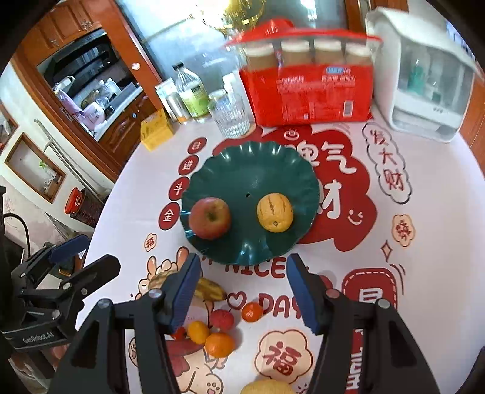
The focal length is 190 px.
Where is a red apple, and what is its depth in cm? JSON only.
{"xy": [209, 218], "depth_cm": 26.3}
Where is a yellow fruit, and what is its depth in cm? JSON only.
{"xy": [275, 212], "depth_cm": 23.9}
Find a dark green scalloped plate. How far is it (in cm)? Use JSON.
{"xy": [242, 163], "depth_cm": 35.4}
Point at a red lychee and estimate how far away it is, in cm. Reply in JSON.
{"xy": [221, 320], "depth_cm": 21.2}
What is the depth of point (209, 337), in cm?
20.4
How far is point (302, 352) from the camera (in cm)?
18.4
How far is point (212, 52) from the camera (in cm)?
39.8
